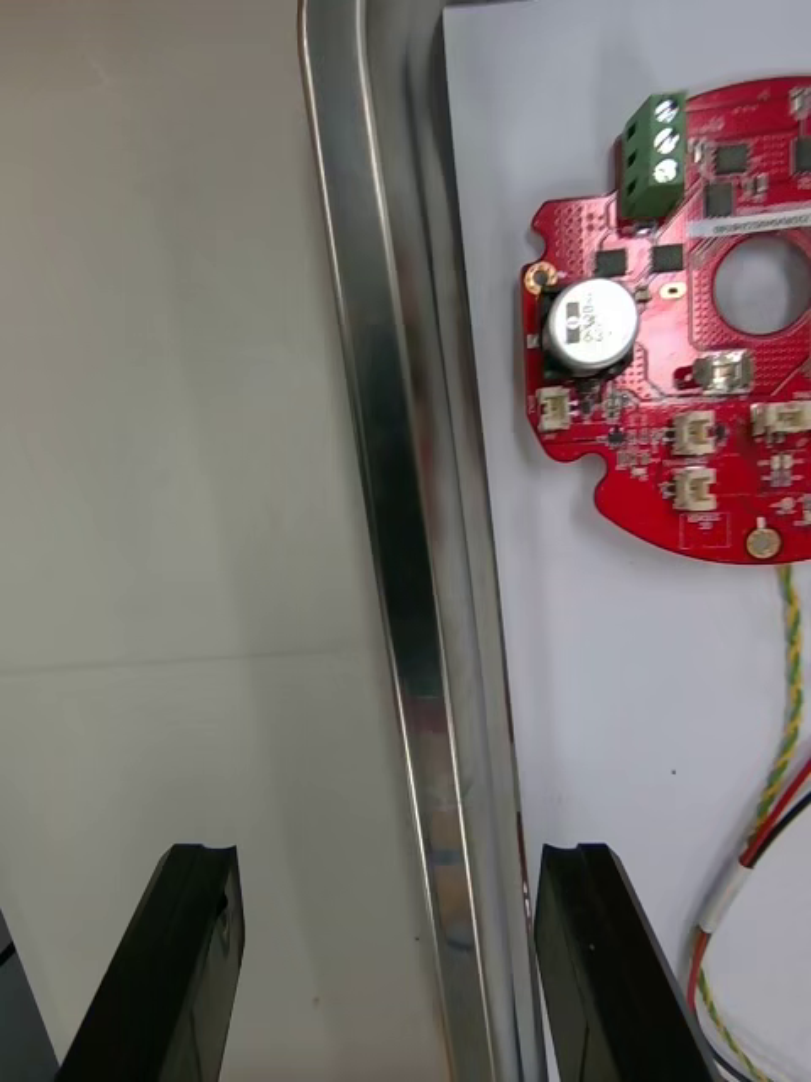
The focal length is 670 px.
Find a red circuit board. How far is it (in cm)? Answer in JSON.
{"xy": [668, 382], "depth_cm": 13.0}
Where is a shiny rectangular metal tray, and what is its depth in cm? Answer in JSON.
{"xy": [397, 508], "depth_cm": 12.6}
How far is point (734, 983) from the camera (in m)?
0.18
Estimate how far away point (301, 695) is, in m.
0.18
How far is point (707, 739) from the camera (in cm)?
16.3
